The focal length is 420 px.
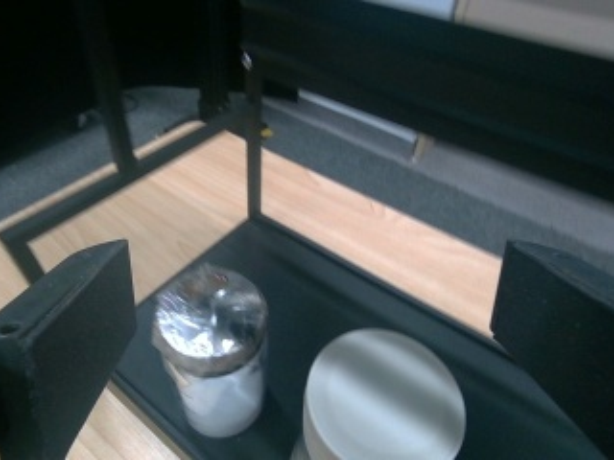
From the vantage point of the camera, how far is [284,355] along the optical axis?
0.332 metres

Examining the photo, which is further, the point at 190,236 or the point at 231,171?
the point at 231,171

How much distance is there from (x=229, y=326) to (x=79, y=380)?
14.3 cm

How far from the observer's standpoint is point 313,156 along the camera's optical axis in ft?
5.832

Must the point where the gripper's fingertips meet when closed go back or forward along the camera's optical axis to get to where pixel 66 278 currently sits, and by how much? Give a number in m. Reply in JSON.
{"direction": "back", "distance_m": 0.039}

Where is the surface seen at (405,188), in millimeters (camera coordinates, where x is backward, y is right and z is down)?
(-1653, 380, -160)

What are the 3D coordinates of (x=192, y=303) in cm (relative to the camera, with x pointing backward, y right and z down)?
(-21.6, -6.0, 3.9)

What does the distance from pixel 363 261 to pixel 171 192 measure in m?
0.236

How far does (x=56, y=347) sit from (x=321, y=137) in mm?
1880

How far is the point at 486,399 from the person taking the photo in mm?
317

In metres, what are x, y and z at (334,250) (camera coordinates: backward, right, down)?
(-0.438, 0.028, 0.021)

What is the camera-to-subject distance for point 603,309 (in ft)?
0.239

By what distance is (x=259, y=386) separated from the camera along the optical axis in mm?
264

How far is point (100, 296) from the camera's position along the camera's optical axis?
0.255 ft

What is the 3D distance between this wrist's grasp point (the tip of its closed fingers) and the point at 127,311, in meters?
0.048

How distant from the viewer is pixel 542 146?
0.218 m

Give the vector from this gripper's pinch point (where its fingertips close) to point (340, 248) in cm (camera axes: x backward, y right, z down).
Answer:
(-32.7, 3.3, 1.2)

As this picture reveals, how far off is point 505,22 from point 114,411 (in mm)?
1436

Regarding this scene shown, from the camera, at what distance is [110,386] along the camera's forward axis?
306 mm

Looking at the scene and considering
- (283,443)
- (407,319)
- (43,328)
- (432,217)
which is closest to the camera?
(43,328)

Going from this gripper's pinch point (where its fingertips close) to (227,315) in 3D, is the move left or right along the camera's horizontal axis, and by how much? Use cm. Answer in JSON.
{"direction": "left", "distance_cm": 4.2}

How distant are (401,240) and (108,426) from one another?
0.320 meters

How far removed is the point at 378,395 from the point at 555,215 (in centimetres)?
168.1

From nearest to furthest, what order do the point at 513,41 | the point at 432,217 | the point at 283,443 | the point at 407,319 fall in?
the point at 513,41, the point at 283,443, the point at 407,319, the point at 432,217

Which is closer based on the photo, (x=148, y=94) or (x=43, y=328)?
(x=43, y=328)

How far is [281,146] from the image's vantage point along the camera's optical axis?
1822 mm

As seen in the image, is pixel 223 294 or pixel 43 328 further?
pixel 223 294
